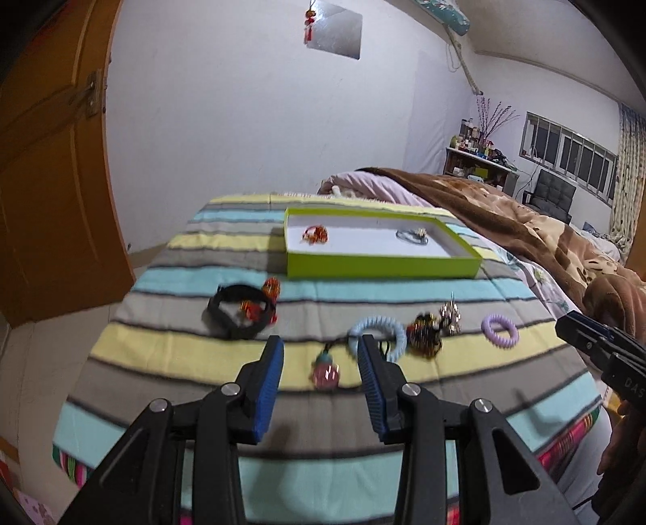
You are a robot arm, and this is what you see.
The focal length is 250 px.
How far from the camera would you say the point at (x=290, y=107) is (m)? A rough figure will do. 1.13 m
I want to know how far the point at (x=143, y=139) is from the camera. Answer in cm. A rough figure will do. 82 cm
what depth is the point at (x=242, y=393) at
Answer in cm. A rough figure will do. 7 cm
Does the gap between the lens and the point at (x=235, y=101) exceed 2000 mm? no
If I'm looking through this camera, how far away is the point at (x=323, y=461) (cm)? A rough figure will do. 12 cm
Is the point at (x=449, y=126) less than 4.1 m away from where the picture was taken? yes
